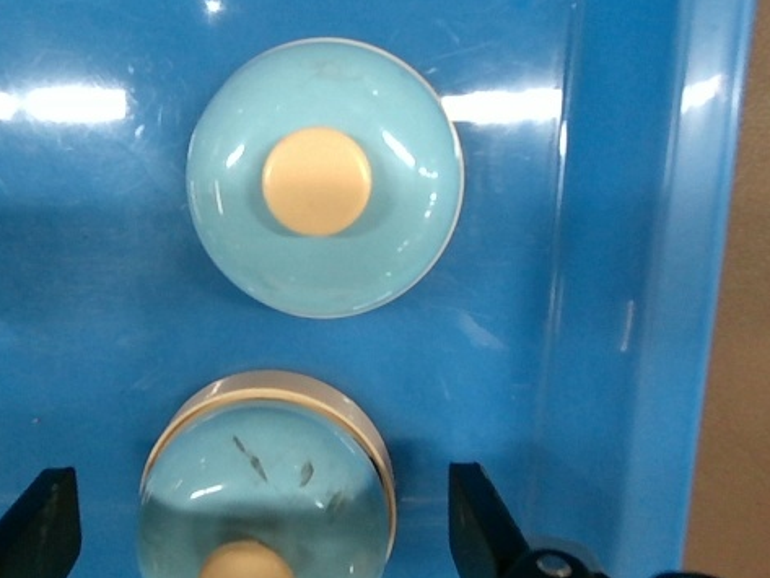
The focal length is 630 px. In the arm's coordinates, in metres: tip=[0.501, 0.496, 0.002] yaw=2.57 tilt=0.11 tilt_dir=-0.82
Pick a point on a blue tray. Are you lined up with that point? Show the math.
Blue tray: at (13, 31)
Going straight down, the gripper lands at: (263, 476)
Offset right in the image ≈ -0.061 m
Offset up in the image ≈ 0.115 m
Image right, in the arm's axes = (cos(yaw), sin(yaw)) = (cos(2.57), sin(2.57)) = (-0.841, 0.541)
Image up, in the arm's axes = (-sin(yaw), cos(yaw)) = (-0.541, -0.841)
Move = offset right * image right + offset up * image up = -0.061 * (-0.841, 0.541) + 0.115 * (-0.541, -0.841) = (-0.011, -0.130) m
New position = tip + move = (0.501, 0.496) + (-0.011, -0.130) = (0.490, 0.366) m
Distance to move = sqrt((-0.011)^2 + (-0.130)^2) = 0.130 m
Lined up (within 0.02 m)? 0.130 >= 0.02, so no
